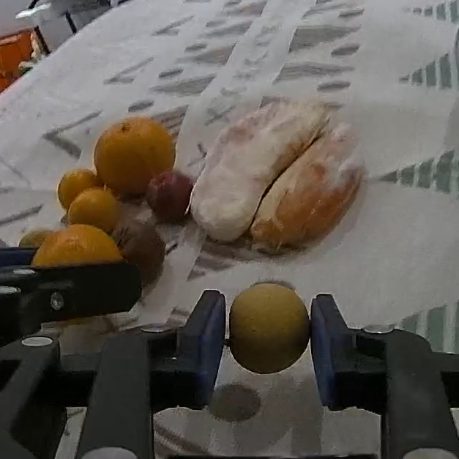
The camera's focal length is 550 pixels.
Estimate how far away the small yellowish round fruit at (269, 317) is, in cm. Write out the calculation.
Actual span ≈ 2.2 cm
Edge pixels: (269, 282), (269, 374)
Span in the image = 374 - 282 = 92 px
Depth = focal length * actual span / span in the image = 550 * 2.2 / 92 = 13.2 cm
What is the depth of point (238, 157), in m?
0.252
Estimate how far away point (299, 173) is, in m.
0.226
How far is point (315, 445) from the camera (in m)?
0.146
